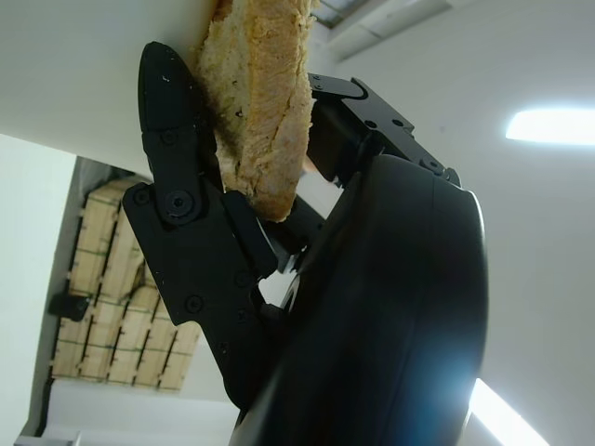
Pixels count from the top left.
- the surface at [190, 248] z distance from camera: 7.4cm
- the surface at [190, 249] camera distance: 7.4cm
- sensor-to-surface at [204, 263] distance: 7.3cm
